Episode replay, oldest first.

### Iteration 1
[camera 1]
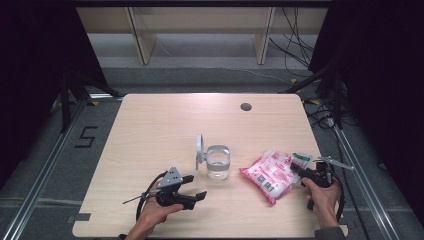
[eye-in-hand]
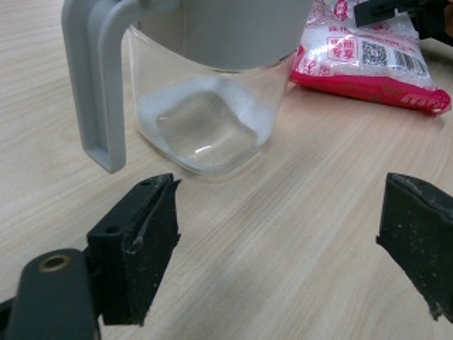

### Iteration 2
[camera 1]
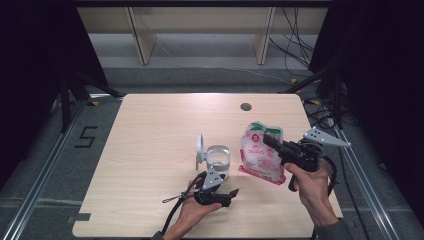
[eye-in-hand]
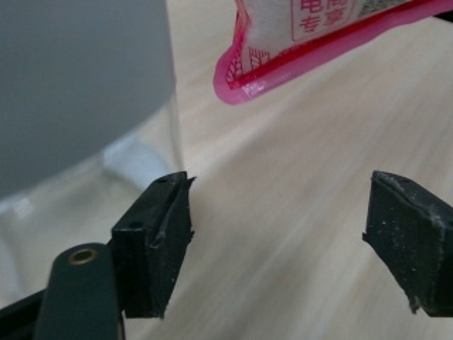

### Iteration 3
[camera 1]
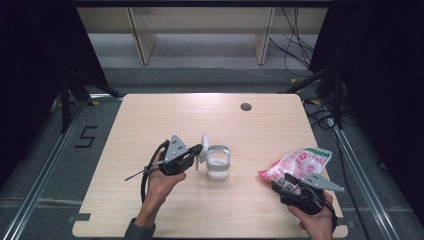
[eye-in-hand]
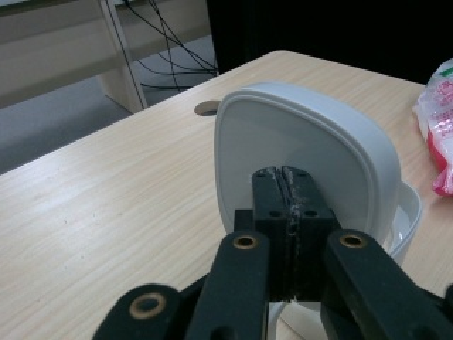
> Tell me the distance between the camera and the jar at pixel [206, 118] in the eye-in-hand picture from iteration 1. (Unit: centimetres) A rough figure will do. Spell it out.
fifteen centimetres
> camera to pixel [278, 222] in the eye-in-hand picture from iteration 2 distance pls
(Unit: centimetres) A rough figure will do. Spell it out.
fourteen centimetres
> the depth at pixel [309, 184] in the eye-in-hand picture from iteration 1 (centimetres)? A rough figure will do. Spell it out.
eighteen centimetres
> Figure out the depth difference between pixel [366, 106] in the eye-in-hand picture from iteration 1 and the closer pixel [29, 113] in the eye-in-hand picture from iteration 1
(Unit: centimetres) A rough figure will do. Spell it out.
six centimetres
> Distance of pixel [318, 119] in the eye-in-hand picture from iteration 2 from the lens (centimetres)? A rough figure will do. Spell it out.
nineteen centimetres
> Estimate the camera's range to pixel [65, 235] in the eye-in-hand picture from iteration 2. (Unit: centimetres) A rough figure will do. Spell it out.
twelve centimetres
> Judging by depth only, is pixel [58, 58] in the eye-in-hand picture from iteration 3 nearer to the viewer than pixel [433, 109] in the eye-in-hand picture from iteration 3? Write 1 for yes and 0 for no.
0
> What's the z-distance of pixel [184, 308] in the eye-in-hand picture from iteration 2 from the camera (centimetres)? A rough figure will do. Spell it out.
eleven centimetres
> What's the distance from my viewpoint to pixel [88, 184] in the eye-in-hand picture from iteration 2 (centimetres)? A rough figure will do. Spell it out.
fifteen centimetres
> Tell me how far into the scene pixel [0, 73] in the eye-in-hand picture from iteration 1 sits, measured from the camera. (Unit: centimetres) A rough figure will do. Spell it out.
twenty-one centimetres
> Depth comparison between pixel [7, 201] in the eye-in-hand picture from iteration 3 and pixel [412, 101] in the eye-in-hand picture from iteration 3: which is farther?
pixel [412, 101] in the eye-in-hand picture from iteration 3
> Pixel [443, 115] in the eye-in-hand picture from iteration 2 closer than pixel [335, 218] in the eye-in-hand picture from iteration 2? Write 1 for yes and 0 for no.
0
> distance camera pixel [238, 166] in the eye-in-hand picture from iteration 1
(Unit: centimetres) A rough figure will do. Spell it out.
eighteen centimetres
